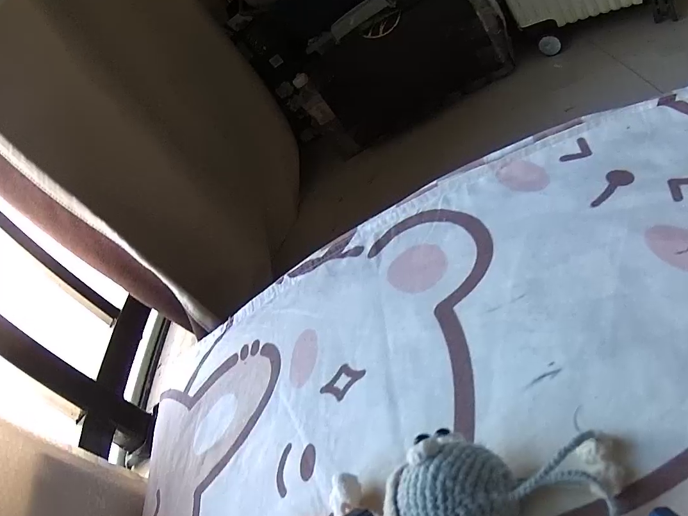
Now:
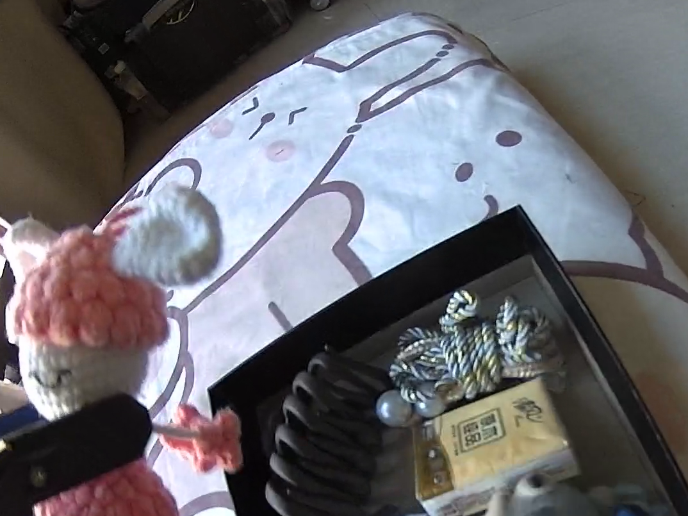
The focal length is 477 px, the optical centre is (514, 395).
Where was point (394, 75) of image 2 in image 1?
out of view
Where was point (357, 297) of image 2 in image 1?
out of view
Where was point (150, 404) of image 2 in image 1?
out of view
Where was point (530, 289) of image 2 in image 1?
out of view
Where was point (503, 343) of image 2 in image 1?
out of view
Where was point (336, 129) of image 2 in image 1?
out of view
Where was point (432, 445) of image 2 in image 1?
out of view
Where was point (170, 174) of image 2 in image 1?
[420, 230]
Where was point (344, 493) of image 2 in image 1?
out of view
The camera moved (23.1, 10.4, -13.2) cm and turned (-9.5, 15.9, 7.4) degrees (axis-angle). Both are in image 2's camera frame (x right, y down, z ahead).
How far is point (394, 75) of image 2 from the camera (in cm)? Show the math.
Match in image 1: out of view, so can't triangulate
Depth by eye: about 36.6 cm
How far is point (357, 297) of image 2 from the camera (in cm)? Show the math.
Match in image 1: out of view, so can't triangulate
Depth by eye: about 22.1 cm
